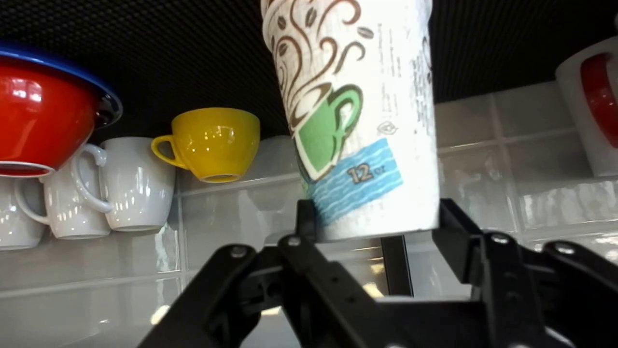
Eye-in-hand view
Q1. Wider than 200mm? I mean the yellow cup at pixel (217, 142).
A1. no

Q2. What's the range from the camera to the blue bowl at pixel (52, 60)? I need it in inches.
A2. The depth is 8.1in.

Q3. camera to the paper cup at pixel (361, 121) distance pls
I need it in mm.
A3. 141mm.

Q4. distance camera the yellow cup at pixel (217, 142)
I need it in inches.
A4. That's 13.8in.

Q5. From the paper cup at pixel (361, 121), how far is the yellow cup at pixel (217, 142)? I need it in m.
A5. It comes to 0.238m.

